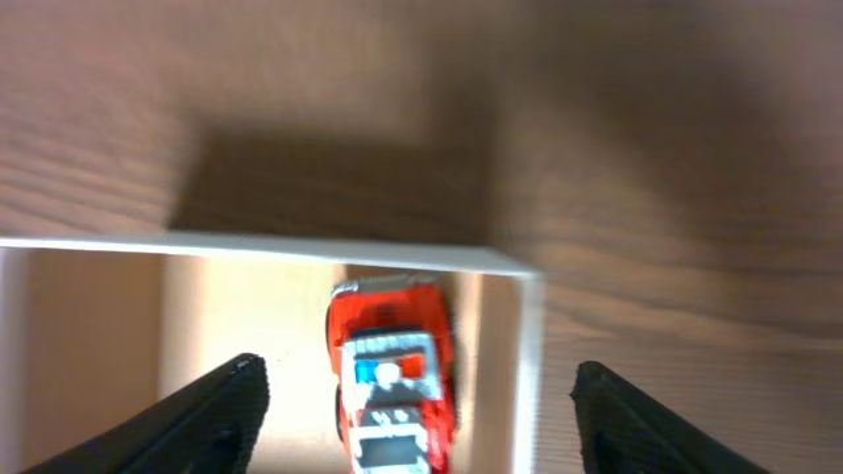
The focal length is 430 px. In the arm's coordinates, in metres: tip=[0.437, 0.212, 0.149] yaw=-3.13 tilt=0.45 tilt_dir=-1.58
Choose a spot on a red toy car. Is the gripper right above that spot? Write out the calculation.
Red toy car: at (387, 324)
Where the gripper would land: (416, 314)
Gap right in the image: about -0.013 m
Gap up in the image: about -0.004 m
Image right, in the arm's axes = (cos(yaw), sin(yaw)) = (cos(-3.13), sin(-3.13)) = (-1.000, -0.012)
Image up, in the arm's axes = (-sin(yaw), cos(yaw)) = (0.012, -1.000)
Move = gap right * image right + gap up * image up = -0.013 * (-1.000, -0.012) + (-0.004) * (0.012, -1.000) = (0.013, 0.004) m
Target = tip + move = (0.437, 0.212) + (0.013, 0.004) = (0.450, 0.216) m
Distance to move = sqrt(0.013^2 + 0.004^2) = 0.014 m
Lined up (within 0.02 m)? 0.014 < 0.02, so yes
